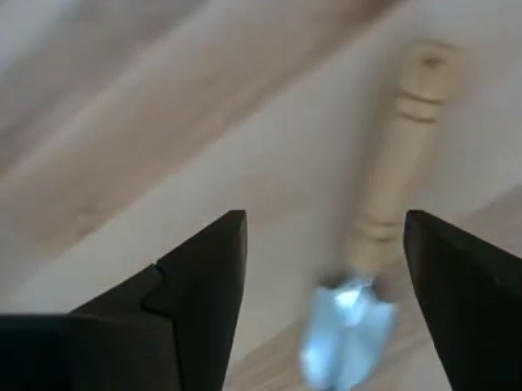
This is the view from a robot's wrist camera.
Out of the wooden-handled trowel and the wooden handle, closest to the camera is the wooden handle.
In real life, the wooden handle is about 125 mm long.
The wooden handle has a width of 25 mm.
